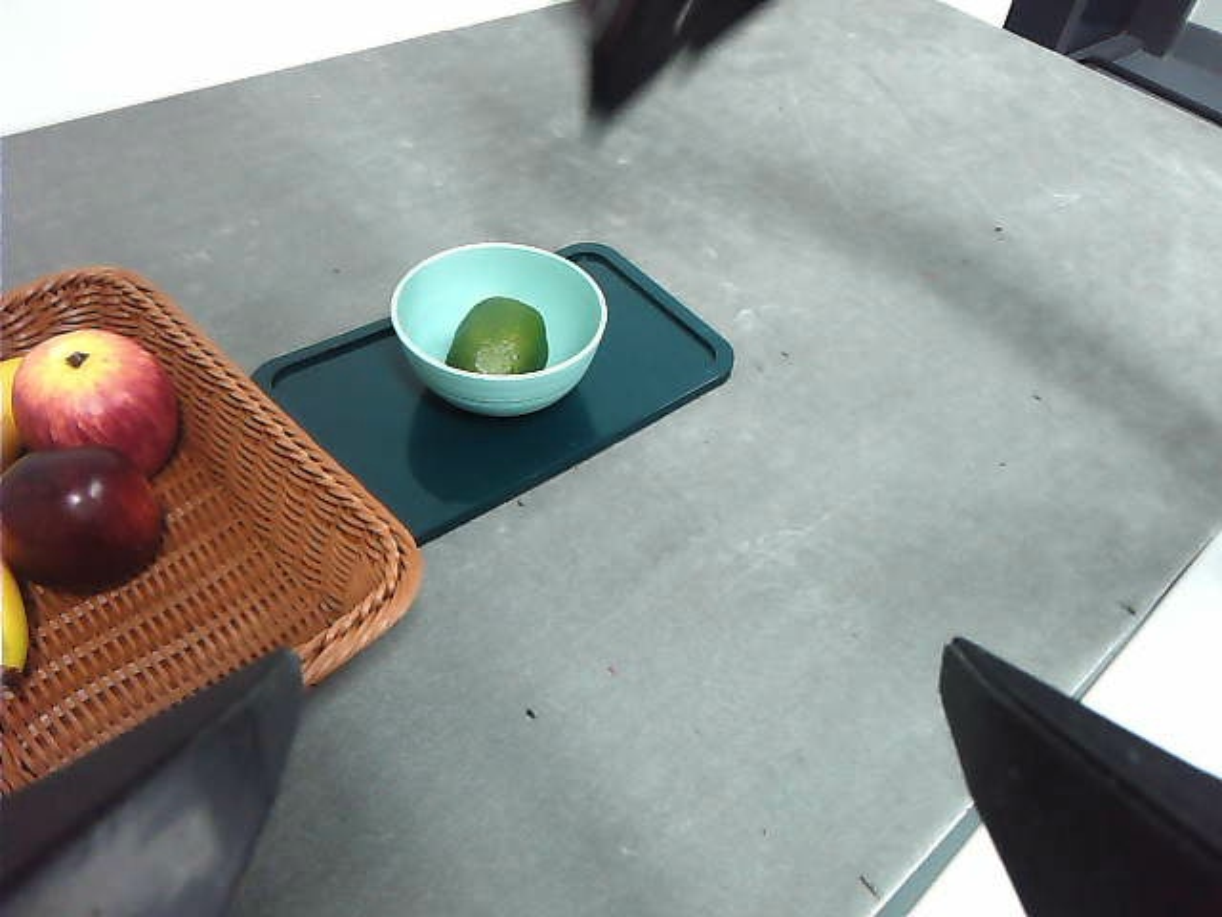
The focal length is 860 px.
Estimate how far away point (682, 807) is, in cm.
37.4
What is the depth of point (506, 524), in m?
0.467
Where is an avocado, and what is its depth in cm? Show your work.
Position in the image: (499, 335)
Edge pixels: (455, 332), (546, 338)
Apparent span = √((546 - 455)² + (338 - 332)²) = 91 px
Actual span ≈ 5.3 cm
Depth = focal length × actual span / apparent span = 860 × 5.3 / 91 = 50.1 cm
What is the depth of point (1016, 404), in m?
0.566
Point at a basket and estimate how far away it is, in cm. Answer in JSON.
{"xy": [251, 554], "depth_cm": 42.9}
